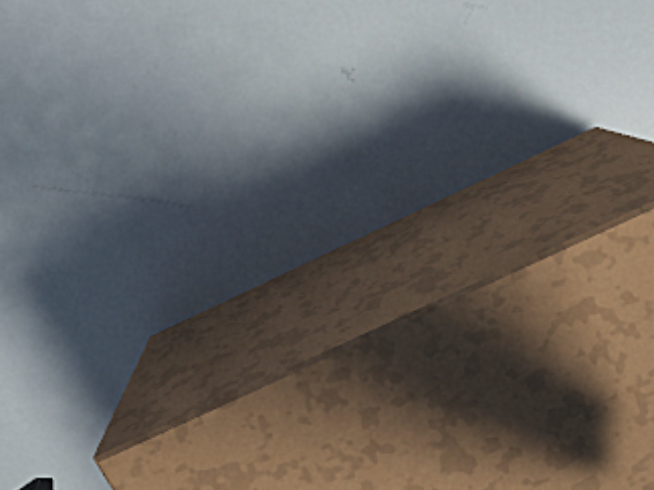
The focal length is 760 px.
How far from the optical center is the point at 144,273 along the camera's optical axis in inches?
6.60

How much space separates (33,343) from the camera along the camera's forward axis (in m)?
0.171

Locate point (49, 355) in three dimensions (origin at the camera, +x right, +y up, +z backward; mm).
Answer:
(-64, -25, -172)

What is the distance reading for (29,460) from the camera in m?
0.178

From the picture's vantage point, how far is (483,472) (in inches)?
4.88

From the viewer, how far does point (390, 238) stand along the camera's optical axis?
156 mm

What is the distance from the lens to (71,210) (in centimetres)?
16.3

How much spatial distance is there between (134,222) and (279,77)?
0.147 feet

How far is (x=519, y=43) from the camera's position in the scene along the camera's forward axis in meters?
0.159

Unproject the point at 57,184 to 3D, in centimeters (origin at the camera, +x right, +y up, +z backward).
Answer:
(-5.9, 1.3, -16.2)

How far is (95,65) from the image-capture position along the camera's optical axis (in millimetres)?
156

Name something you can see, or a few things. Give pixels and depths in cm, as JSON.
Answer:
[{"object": "box", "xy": [477, 400], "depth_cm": 12.1}]
